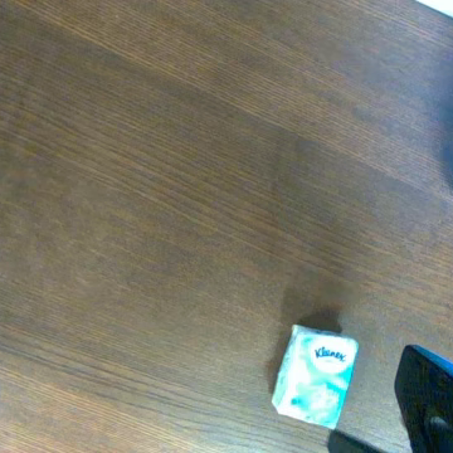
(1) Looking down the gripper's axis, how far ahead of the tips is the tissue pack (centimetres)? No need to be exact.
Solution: 18
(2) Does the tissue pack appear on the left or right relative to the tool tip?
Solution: right
